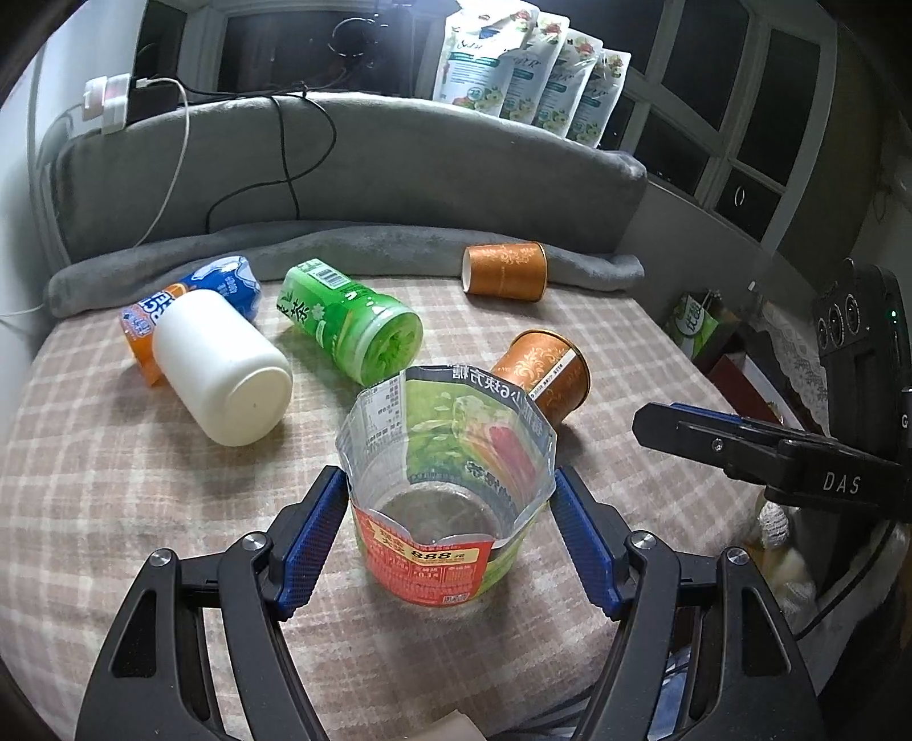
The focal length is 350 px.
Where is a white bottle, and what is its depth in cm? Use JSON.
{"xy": [223, 364], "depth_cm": 15.7}
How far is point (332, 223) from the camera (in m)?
0.340
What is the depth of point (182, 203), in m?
0.256
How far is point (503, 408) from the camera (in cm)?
12.1
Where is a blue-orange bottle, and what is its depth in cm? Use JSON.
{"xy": [226, 279], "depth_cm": 22.2}
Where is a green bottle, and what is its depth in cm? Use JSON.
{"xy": [348, 324], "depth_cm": 21.9}
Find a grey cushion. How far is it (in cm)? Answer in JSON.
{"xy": [342, 170], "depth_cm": 30.6}
